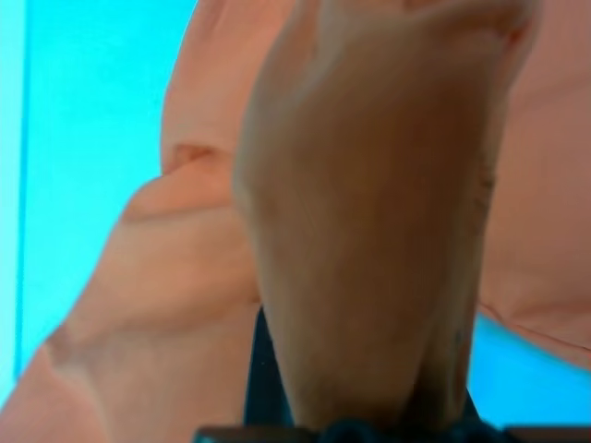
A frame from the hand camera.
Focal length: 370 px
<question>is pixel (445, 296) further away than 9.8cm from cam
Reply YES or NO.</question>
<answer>NO.</answer>
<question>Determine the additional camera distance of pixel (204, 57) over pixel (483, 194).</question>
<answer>Approx. 3.5cm.</answer>
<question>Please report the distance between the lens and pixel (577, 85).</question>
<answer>Approx. 12.4cm.</answer>
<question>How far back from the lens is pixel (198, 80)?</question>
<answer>Approx. 13.5cm.</answer>
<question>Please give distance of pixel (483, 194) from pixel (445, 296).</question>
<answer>Approx. 4.1cm.</answer>
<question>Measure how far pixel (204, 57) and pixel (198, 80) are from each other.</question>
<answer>Approx. 0.9cm.</answer>
